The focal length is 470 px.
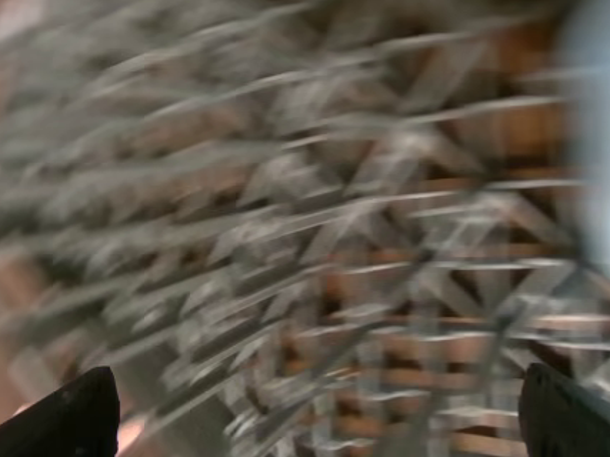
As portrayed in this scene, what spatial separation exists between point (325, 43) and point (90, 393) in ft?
0.682

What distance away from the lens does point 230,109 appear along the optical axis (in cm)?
28.7

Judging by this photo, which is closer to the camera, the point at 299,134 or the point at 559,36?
the point at 559,36

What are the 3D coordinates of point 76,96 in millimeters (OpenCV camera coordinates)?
(-172, -100, 357)

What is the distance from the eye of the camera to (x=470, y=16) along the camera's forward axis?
0.673 ft

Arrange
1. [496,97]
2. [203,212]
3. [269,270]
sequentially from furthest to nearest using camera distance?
[203,212], [269,270], [496,97]

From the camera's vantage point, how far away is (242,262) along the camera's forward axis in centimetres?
31.0

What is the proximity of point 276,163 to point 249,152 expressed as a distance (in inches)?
0.82

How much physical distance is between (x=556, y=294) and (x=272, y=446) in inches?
8.76

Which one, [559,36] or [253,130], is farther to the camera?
[253,130]

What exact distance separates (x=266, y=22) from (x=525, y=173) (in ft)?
0.528

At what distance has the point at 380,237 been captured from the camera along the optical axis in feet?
0.835

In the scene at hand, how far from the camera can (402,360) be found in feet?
0.868

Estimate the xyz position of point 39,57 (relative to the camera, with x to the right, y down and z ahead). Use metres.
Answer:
(-0.192, -0.124, 0.343)

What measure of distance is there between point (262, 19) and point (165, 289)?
20.6 cm

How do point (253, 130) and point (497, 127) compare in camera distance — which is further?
point (253, 130)

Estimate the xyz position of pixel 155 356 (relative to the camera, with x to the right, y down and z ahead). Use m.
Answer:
(-0.118, 0.101, 0.368)

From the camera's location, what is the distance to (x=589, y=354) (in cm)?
20.8

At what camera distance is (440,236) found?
0.773 ft

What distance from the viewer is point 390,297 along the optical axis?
0.260m

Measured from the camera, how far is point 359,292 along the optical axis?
0.271 meters

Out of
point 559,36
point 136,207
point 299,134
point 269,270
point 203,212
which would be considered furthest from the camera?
point 136,207

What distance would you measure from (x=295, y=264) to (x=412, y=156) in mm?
100
